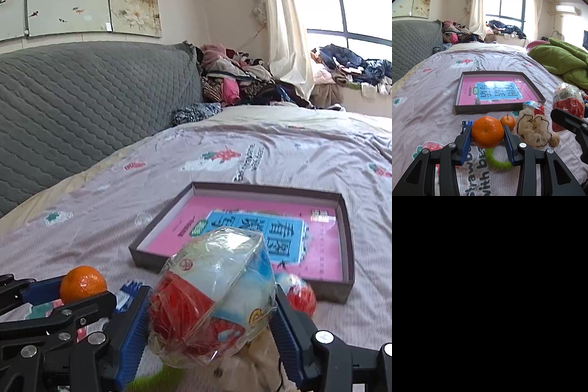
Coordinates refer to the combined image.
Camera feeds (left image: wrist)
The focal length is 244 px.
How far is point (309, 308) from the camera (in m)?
0.201
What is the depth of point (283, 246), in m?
0.340
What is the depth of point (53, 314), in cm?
11.7
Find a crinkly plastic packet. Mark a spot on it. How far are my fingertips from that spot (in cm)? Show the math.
Where the fingertips would meet: at (213, 294), depth ~ 12.9 cm
Crinkly plastic packet: at (213, 299), depth ~ 8.4 cm
Ahead = object depth - fingertip depth = 8.4 - 12.9 = -4.5 cm
Right of the fingertips ~ 0.0 cm
Down from the fingertips ~ -1.1 cm
Distance = sqrt(ahead**2 + right**2 + down**2) = sqrt((-4.5)**2 + 0.0**2 + (-1.1)**2) = 4.6 cm
